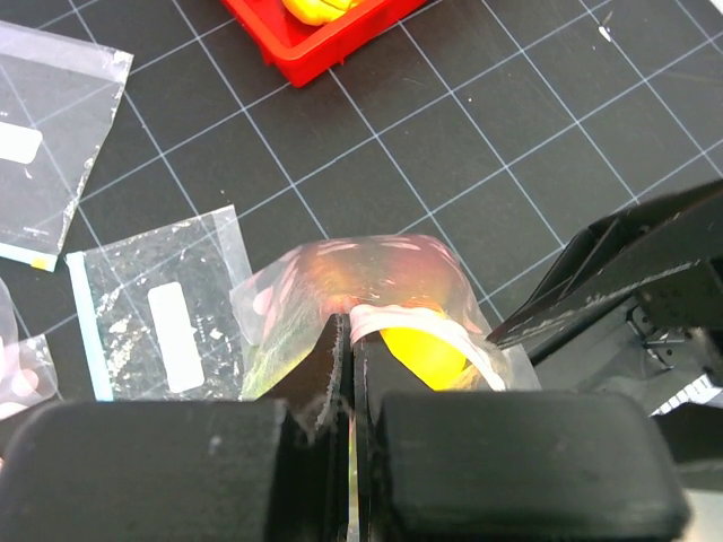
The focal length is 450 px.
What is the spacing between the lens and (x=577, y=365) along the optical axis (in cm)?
45.6

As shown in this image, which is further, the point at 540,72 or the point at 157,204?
the point at 540,72

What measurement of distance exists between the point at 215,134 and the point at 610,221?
422mm

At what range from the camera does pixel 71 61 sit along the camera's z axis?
499 mm

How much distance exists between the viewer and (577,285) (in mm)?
182

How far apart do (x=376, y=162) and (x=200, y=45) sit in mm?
249

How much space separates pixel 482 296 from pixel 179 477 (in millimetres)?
459

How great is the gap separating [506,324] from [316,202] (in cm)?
32.0

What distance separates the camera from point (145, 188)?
18.80 inches

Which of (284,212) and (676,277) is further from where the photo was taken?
(284,212)

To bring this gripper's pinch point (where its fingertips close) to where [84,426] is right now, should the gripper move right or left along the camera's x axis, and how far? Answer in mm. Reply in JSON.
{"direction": "left", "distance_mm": 17}

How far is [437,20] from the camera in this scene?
52.6cm

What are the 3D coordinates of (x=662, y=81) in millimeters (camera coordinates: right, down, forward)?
(356, -227, 521)

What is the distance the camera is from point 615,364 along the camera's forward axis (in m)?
0.46

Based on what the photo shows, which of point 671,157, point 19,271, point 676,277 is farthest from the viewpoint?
point 671,157

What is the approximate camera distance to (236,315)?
449 mm

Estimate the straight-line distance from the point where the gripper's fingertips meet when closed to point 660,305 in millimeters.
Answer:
152

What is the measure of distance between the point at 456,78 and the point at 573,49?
0.488 feet

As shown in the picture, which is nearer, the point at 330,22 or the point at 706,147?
the point at 330,22

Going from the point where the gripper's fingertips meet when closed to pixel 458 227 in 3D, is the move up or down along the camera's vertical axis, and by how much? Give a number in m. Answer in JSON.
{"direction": "up", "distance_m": 0.068}

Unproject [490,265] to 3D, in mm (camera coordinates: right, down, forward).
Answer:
(137, -8, 474)

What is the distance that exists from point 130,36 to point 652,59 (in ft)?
2.03

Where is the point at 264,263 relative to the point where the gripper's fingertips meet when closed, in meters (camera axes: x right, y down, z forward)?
(-0.099, -0.028, 0.318)

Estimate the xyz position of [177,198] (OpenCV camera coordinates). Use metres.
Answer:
(-0.199, -0.081, 0.477)

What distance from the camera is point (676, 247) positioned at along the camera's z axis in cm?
15.3

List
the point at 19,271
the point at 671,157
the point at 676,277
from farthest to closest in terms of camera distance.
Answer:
the point at 671,157, the point at 19,271, the point at 676,277

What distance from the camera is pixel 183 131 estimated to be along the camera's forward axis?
491 millimetres
